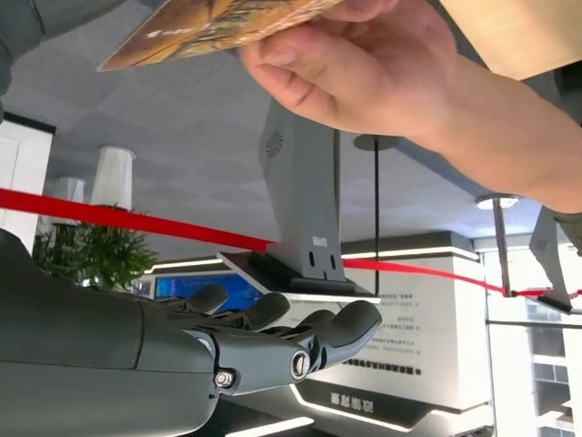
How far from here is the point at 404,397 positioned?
559.1 cm

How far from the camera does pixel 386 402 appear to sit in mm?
5737

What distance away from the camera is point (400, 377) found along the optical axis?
18.692ft

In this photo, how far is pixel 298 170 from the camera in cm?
133.0

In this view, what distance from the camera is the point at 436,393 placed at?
5.33 metres

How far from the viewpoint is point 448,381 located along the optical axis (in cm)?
528.6

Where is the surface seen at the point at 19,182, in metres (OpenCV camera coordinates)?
(-1.716, -0.228, 2.322)

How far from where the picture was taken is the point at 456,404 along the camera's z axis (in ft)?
16.91

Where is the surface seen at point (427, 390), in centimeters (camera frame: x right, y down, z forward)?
(183.6, 232.2, 541.8)

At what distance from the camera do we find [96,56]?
1764 millimetres

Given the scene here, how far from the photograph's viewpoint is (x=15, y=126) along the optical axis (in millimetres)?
2318

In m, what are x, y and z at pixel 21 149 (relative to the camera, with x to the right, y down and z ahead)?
(-1.714, -0.438, 2.338)
